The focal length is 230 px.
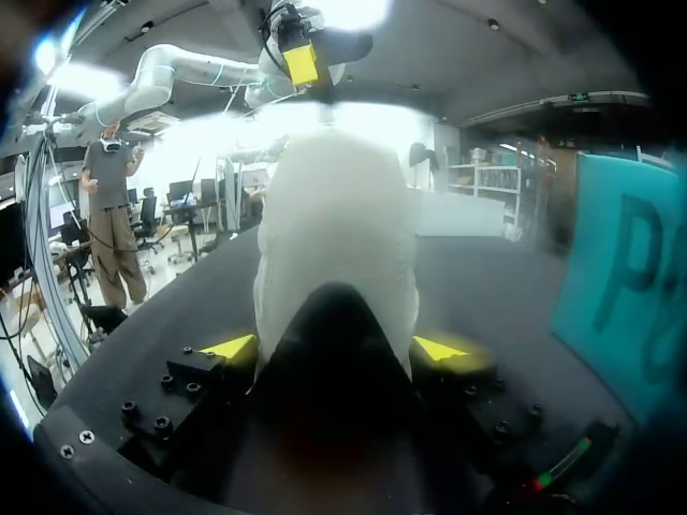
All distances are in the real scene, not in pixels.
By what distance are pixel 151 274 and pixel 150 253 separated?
1.208 metres

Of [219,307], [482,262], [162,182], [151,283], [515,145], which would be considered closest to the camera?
[219,307]

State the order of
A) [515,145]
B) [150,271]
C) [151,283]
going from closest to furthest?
1. [151,283]
2. [150,271]
3. [515,145]

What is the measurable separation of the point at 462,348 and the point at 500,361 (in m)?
0.032

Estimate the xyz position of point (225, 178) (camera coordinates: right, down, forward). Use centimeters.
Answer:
(-102.6, -76.2, 183.6)

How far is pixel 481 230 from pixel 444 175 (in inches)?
188.13

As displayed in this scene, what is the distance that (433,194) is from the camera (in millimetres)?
444

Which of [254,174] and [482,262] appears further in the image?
[254,174]

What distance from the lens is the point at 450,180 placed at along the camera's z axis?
4443mm

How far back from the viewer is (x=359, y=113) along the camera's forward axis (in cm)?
382.8

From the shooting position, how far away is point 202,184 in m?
2.026

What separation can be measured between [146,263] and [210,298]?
133.17 inches

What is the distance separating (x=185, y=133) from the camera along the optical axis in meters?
3.496

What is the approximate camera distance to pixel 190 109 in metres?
3.309

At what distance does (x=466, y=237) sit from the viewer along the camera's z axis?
465 mm

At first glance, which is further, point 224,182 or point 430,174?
point 430,174

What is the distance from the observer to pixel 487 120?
2.960 meters

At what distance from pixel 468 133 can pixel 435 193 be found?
4.988 metres

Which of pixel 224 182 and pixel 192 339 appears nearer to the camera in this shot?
pixel 192 339

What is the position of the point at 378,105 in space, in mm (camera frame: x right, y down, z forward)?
(855, -3142, 3767)

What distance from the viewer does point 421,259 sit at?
317 millimetres

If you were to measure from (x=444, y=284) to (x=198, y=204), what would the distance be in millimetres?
2182

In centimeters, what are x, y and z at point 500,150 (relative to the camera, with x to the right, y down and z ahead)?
(349.8, -233.5, 345.0)
